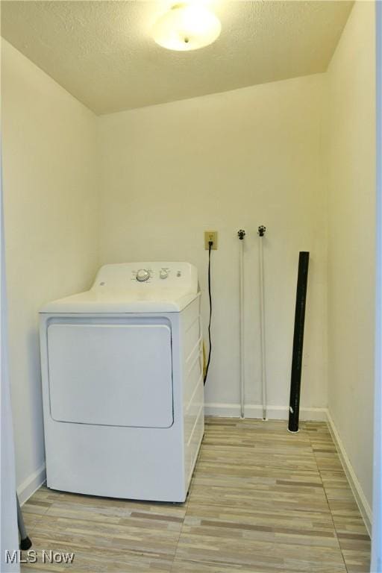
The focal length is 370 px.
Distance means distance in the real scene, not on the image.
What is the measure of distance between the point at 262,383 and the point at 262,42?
6.19 feet

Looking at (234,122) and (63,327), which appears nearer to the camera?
(63,327)

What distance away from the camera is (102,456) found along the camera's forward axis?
1589 mm

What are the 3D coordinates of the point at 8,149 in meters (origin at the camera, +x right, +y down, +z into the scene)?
(-0.77, -0.58, 1.55)

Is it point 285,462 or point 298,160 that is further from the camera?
point 298,160

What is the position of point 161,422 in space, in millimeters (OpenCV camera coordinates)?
(-122, 565, 1521)

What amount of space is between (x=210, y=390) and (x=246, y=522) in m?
1.01

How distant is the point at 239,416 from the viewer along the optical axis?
2371 mm

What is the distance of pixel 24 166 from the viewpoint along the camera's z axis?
1.66m

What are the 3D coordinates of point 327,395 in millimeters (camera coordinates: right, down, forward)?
(847, 680, 2283)

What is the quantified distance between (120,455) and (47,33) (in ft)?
5.96

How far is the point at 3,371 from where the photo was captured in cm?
106

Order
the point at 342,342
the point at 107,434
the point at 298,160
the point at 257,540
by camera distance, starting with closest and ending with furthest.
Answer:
the point at 257,540 < the point at 107,434 < the point at 342,342 < the point at 298,160

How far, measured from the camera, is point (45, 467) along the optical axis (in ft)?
5.77

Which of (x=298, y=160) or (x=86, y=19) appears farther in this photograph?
(x=298, y=160)

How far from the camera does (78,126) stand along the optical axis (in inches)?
86.4

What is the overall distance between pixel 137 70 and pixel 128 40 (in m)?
0.26

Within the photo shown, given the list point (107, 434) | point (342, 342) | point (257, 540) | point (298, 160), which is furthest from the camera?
point (298, 160)

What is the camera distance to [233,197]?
91.4 inches

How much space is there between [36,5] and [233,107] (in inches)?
48.7

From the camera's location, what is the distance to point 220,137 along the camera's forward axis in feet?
7.59

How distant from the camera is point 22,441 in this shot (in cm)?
161

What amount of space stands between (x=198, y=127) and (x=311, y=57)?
2.40 ft
